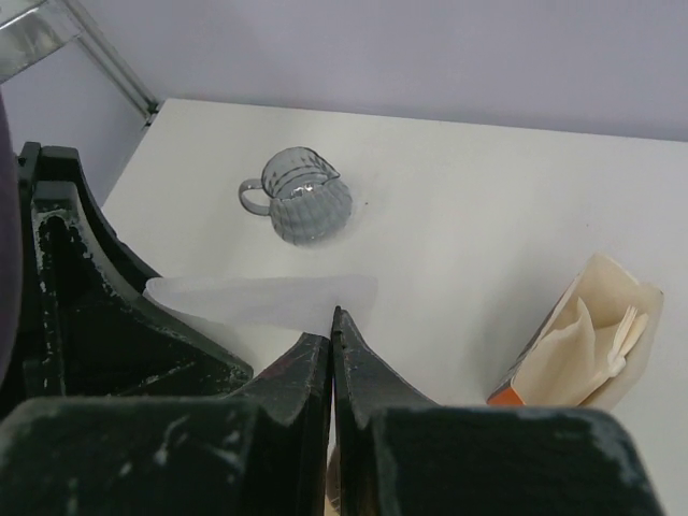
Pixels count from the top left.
Q: How far into the scene is the point at column 459, row 278, counting from the camera? I need it in cm.
A: 48.7 centimetres
Q: How far into the scene is the point at column 340, row 24, counting from the camera? I need it in cm.
A: 51.0 centimetres
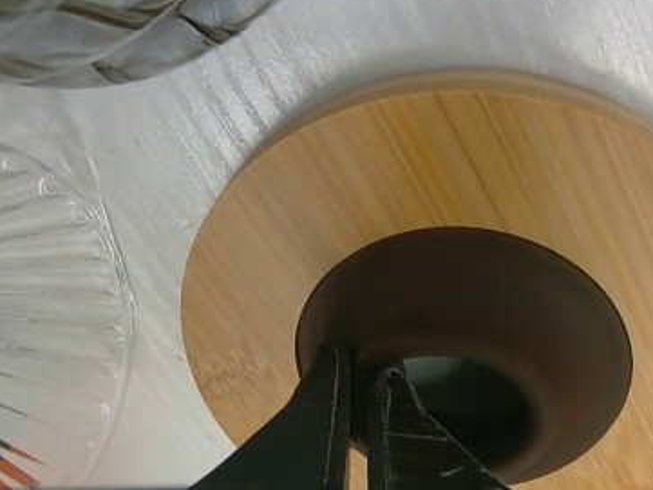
Q: How far into the scene is the point at column 246, row 418, counting from the camera? I need it in cm.
A: 16.4 centimetres
Q: How far into the scene is the point at column 382, row 0, counting from the camera? I need it in cm.
A: 11.9 centimetres
